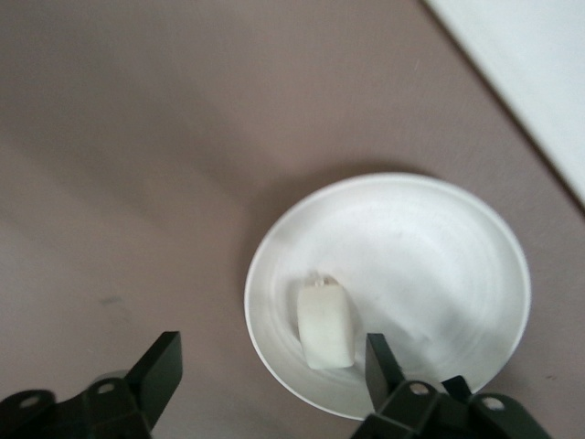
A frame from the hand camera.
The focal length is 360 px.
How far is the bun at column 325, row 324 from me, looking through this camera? around 25.9 cm
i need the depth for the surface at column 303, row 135 around 24.4 cm
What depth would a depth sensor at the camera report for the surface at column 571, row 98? around 21.8 cm
